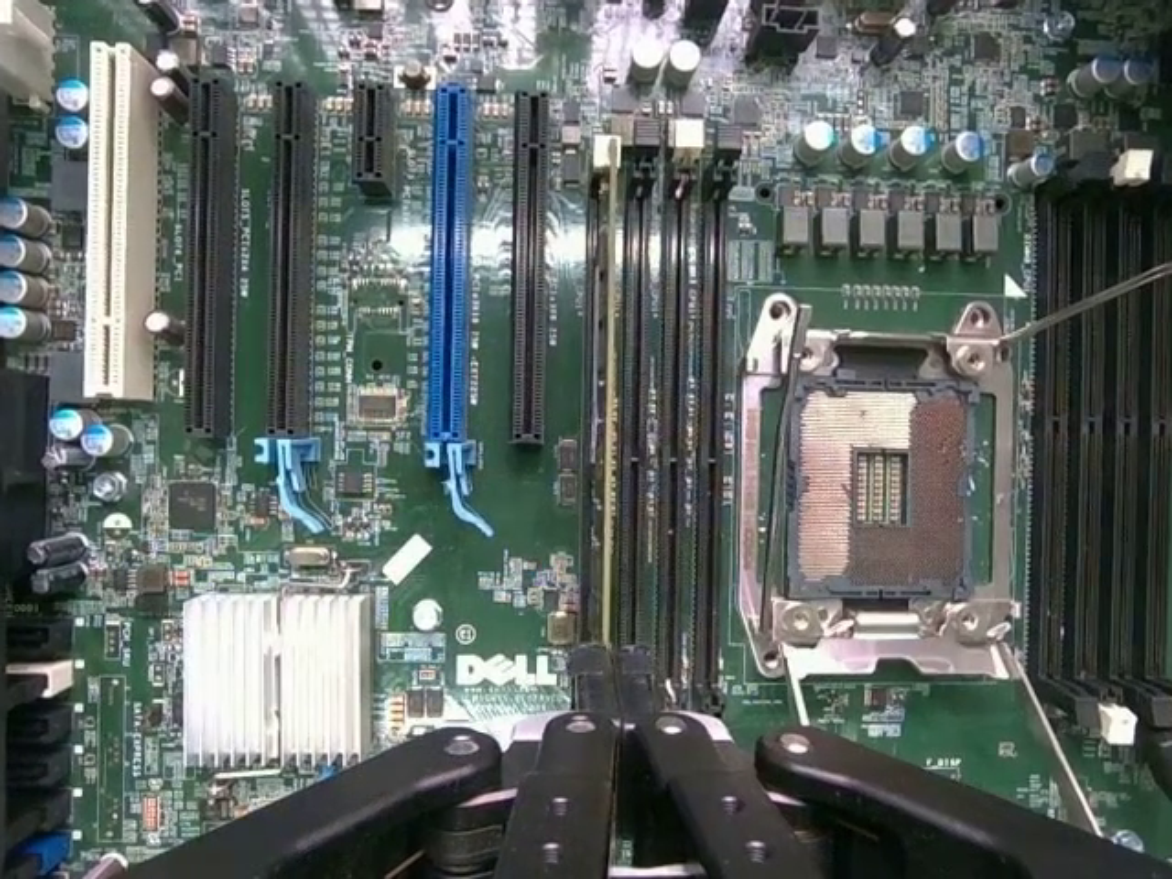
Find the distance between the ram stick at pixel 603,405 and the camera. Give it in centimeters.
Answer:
19.0
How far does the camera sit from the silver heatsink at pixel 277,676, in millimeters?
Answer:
178
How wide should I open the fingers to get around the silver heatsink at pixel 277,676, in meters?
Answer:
0.043
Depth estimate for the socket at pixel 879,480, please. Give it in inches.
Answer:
7.7
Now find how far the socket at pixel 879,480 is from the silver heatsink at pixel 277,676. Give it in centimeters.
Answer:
16.5
